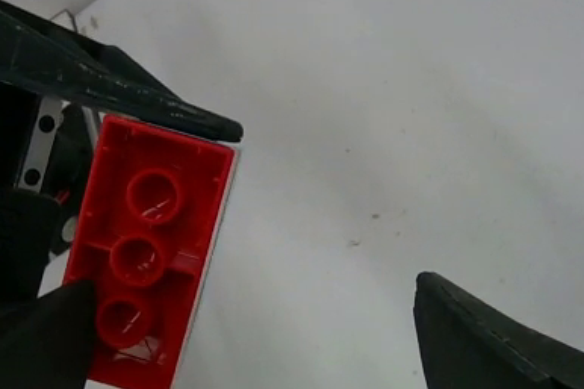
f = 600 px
need width of the red block
A rough figure will do.
The real-world width of the red block is close to 3 centimetres.
What length does the red block have? A rough figure will do.
The length of the red block is about 7 centimetres.
Distance of the red block from the lens? A rough figure will do.
The z-distance from the camera to the red block is 15 centimetres.
